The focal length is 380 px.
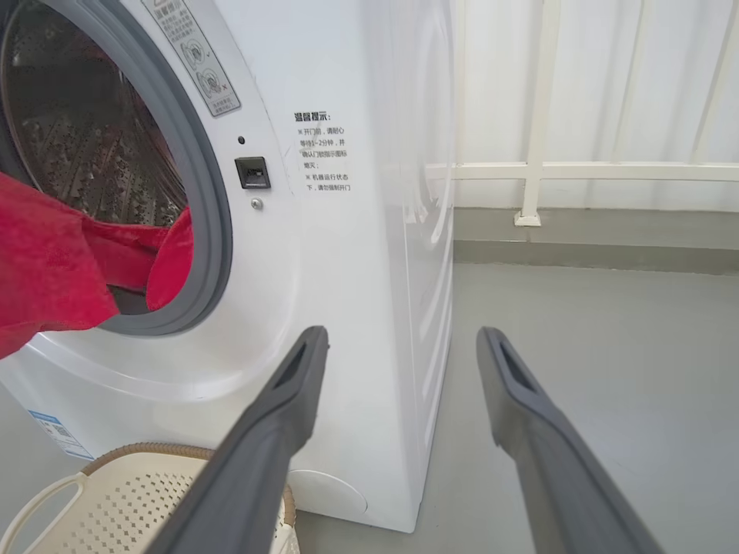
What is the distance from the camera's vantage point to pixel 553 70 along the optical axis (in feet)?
3.32

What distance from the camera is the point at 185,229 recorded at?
1.314 ft

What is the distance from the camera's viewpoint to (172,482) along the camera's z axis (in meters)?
0.49

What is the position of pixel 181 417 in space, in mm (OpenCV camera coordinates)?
(-224, 167, 444)

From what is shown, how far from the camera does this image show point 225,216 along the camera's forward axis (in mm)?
306

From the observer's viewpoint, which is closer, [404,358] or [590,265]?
[404,358]

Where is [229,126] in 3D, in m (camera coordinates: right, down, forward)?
(-0.094, -0.101, 0.266)

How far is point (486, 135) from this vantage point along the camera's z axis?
1.13 metres

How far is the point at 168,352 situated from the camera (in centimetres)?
41.6

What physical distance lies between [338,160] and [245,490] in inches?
8.06

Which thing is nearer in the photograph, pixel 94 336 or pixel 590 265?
pixel 94 336

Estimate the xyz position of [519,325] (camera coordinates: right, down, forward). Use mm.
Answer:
(341, 111, 837)

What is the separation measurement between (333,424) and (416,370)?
0.10 metres

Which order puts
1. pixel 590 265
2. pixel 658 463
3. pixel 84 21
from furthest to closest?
pixel 590 265 > pixel 658 463 > pixel 84 21

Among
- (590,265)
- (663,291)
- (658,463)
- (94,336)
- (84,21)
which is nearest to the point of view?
(84,21)

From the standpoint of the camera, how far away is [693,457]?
0.51 metres

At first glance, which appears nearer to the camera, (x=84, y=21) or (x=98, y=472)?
(x=84, y=21)

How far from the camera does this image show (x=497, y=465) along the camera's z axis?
1.783 feet

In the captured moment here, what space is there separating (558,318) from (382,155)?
2.492 ft

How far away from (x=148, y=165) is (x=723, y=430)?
1.08m

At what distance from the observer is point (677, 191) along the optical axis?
109.0 cm

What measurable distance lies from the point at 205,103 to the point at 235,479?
0.869ft

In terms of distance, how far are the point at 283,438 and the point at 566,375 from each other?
742mm
